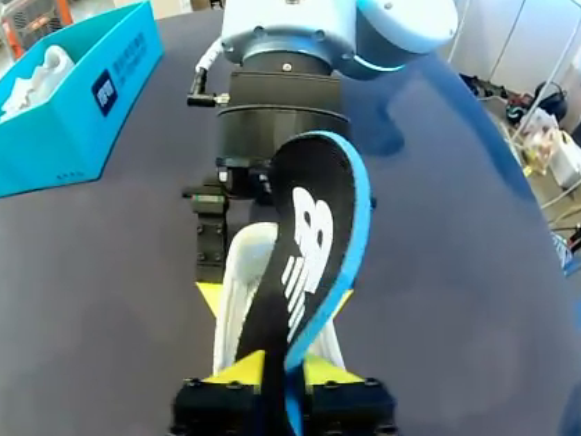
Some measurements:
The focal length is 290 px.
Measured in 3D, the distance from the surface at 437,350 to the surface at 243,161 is 24 centimeters.
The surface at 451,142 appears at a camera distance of 39 centimeters.
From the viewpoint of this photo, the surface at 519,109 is 171 centimeters away.
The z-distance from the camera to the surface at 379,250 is 29 centimeters.
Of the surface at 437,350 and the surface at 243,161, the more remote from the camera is the surface at 437,350.
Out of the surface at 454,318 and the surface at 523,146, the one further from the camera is the surface at 523,146.
